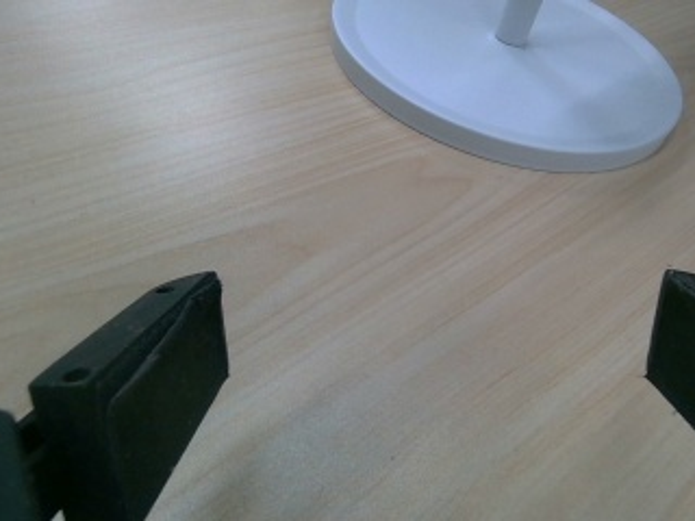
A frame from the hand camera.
the surface at (494, 90) depth: 23.2 cm
camera range to the surface at (48, 207): 17.5 cm
lens-to-surface at (94, 291) distance: 15.7 cm
